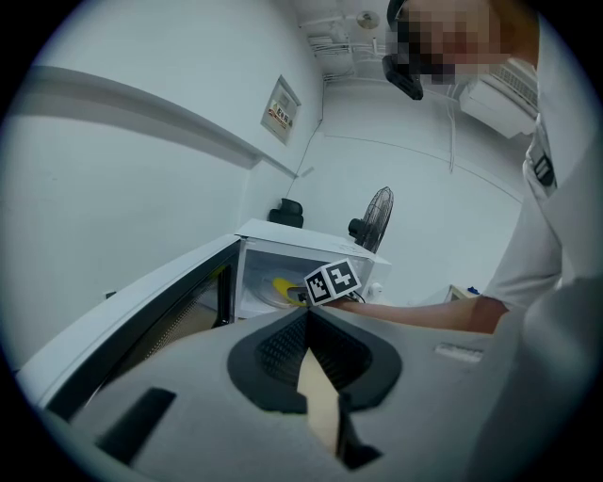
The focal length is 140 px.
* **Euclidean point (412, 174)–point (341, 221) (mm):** 991
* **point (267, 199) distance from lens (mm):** 1410
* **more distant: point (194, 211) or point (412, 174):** point (412, 174)
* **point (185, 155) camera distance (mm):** 662
